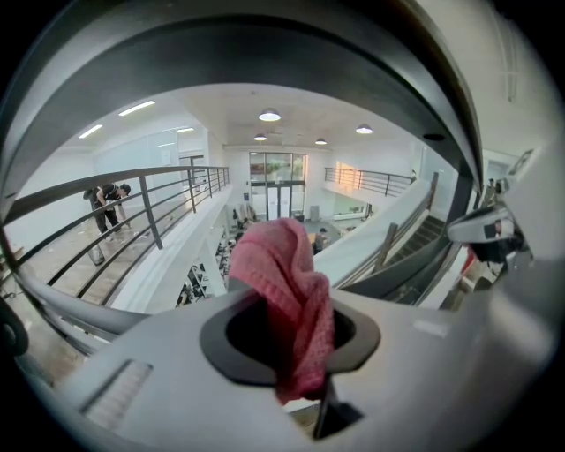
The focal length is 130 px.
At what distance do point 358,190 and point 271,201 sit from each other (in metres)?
5.026

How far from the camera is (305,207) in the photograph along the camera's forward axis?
880.4cm

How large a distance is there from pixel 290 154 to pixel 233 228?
5.631 metres

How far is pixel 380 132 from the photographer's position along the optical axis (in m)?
3.971

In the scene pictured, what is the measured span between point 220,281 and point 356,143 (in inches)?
304.64

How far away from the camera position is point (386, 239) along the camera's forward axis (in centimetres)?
254.3

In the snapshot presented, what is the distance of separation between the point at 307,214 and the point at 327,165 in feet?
11.554

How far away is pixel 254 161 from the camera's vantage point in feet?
23.208

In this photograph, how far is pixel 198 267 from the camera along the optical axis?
3006mm

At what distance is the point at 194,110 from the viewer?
76.65 inches

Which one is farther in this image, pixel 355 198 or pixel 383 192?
pixel 355 198

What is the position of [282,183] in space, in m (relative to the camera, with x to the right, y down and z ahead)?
(-0.102, -2.307, 8.043)

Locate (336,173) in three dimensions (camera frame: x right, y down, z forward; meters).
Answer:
(3.000, -2.700, 7.120)

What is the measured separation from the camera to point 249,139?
613.2 centimetres

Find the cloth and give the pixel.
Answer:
(291,283)

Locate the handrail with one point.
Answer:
[148, 214]

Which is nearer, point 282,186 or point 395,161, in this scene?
point 395,161

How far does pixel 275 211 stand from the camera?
8606 mm

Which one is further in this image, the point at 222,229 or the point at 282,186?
the point at 282,186
